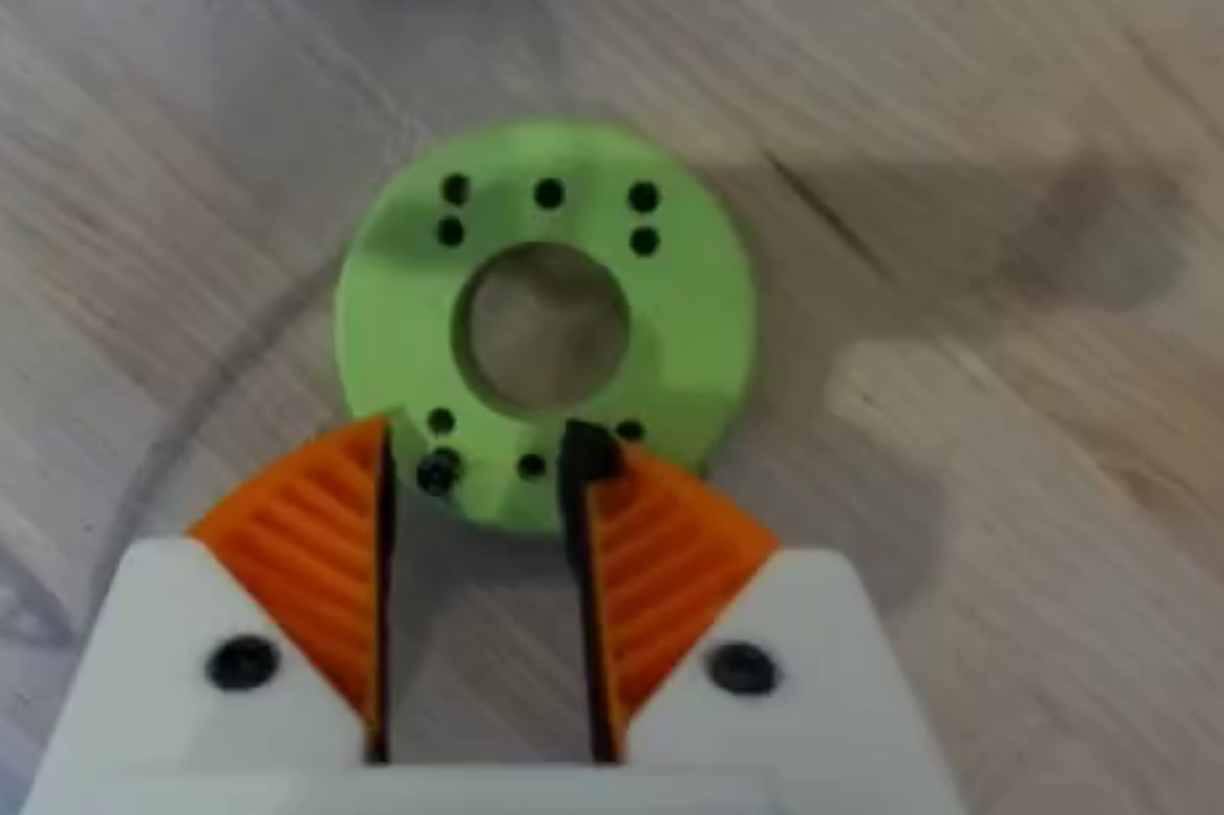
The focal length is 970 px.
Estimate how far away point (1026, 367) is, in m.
0.21
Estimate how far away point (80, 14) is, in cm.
22.0
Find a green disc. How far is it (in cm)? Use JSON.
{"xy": [463, 208], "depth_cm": 19.9}
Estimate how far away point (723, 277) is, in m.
0.20
